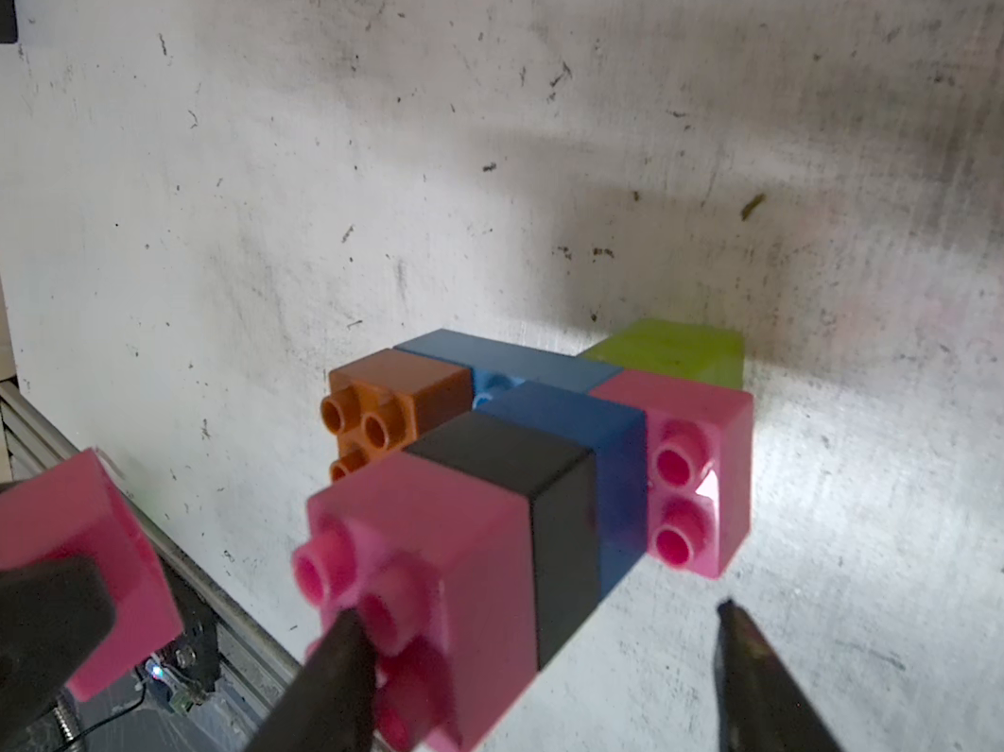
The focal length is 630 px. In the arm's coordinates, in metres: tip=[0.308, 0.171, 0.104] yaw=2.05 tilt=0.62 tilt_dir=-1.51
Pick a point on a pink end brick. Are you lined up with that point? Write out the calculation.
Pink end brick: at (700, 417)
Spot straight below the gripper: (678, 499)
Error right in the image ≈ 0.001 m
Error up in the image ≈ 0.014 m
Image right, in the arm's axes = (cos(yaw), sin(yaw)) = (cos(2.05), sin(2.05)) = (-0.461, 0.887)
Image up, in the arm's axes = (-sin(yaw), cos(yaw)) = (-0.887, -0.461)
Move = error right × image right + error up × image up = 0.001 × (-0.461, 0.887) + 0.014 × (-0.887, -0.461) = (-0.013, -0.006) m
Goal = tip + move = (0.308, 0.171) + (-0.013, -0.006) = (0.295, 0.165) m
Distance to move = √((-0.013)² + (-0.006)²) = 0.014 m
Lined up (within 0.02 m)? 0.014 < 0.02, so yes
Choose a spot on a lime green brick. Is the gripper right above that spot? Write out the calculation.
Lime green brick: at (656, 346)
Spot straight below the gripper: (678, 499)
Error right in the image ≈ -0.023 m
Error up in the image ≈ 0.018 m
Image right, in the arm's axes = (cos(yaw), sin(yaw)) = (cos(2.05), sin(2.05)) = (-0.461, 0.887)
Image up, in the arm's axes = (-sin(yaw), cos(yaw)) = (-0.887, -0.461)
Move = error right × image right + error up × image up = -0.023 × (-0.461, 0.887) + 0.018 × (-0.887, -0.461) = (-0.005, -0.029) m
Goal = tip + move = (0.308, 0.171) + (-0.005, -0.029) = (0.303, 0.142) m
Distance to move = √((-0.005)² + (-0.029)²) = 0.029 m
Lined up (within 0.02 m)? 0.029 ≥ 0.02, so no
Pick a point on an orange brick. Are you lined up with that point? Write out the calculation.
Orange brick: at (397, 393)
Spot straight below the gripper: (678, 499)
Error right in the image ≈ -0.068 m
Error up in the image ≈ 0.013 m
Image right, in the arm's axes = (cos(yaw), sin(yaw)) = (cos(2.05), sin(2.05)) = (-0.461, 0.887)
Image up, in the arm's axes = (-sin(yaw), cos(yaw)) = (-0.887, -0.461)
Move = error right × image right + error up × image up = -0.068 × (-0.461, 0.887) + 0.013 × (-0.887, -0.461) = (0.020, -0.066) m
Goal = tip + move = (0.308, 0.171) + (0.020, -0.066) = (0.328, 0.105) m
Distance to move = √(0.020² + (-0.066)²) = 0.069 m
Lined up (within 0.02 m)? 0.069 ≥ 0.02, so no
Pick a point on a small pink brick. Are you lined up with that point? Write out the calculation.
Small pink brick: at (57, 516)
Spot straight below the gripper: (678, 499)
Error right in the image ≈ -0.112 m
Error up in the image ≈ -0.006 m
Image right, in the arm's axes = (cos(yaw), sin(yaw)) = (cos(2.05), sin(2.05)) = (-0.461, 0.887)
Image up, in the arm's axes = (-sin(yaw), cos(yaw)) = (-0.887, -0.461)
Move = error right × image right + error up × image up = -0.112 × (-0.461, 0.887) + (-0.006) × (-0.887, -0.461) = (0.057, -0.097) m
Goal = tip + move = (0.308, 0.171) + (0.057, -0.097) = (0.365, 0.074) m
Distance to move = √(0.057² + (-0.097)²) = 0.113 m
Lined up (within 0.02 m)? 0.113 ≥ 0.02, so no
